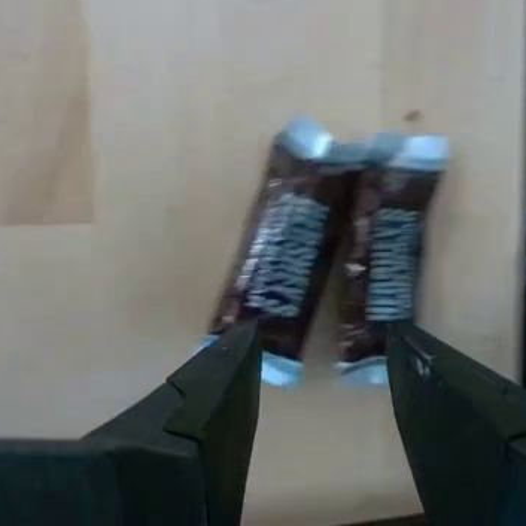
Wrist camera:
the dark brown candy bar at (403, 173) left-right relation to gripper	right
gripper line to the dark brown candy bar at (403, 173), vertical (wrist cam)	up: 3.1 cm
